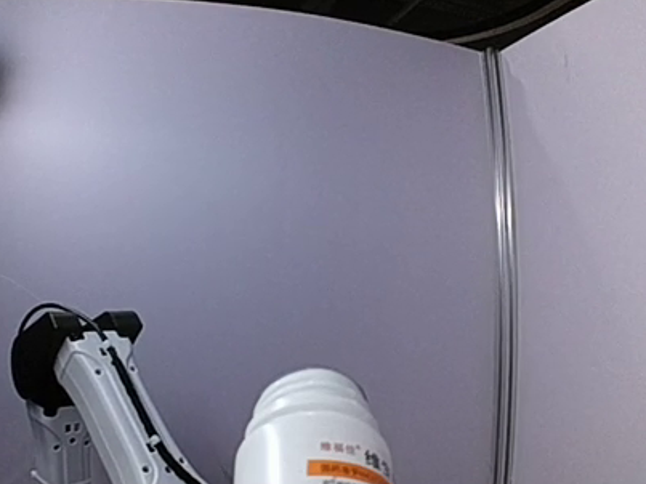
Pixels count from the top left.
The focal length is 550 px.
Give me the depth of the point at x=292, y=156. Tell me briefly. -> Its depth is about 86.8cm.
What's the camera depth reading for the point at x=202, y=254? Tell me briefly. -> It's 80.2cm away.
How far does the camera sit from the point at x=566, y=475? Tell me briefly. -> I'd estimate 81.4cm.
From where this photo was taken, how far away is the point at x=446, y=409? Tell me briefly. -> Approximately 94.1cm.
